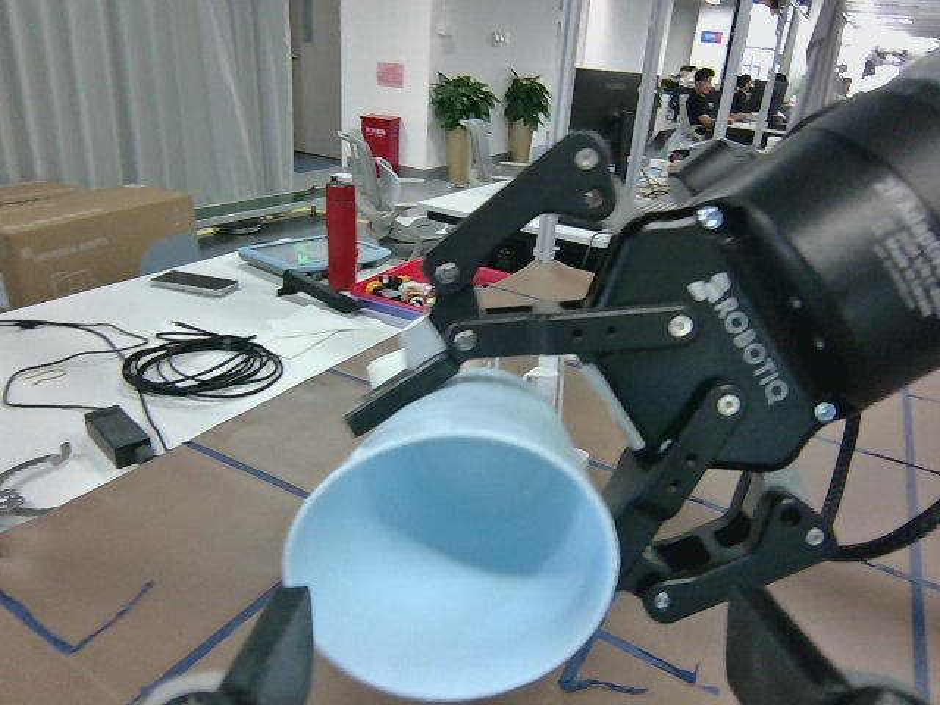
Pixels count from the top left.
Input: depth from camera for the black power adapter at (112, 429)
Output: 845 mm
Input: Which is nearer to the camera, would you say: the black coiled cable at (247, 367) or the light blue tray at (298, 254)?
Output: The black coiled cable
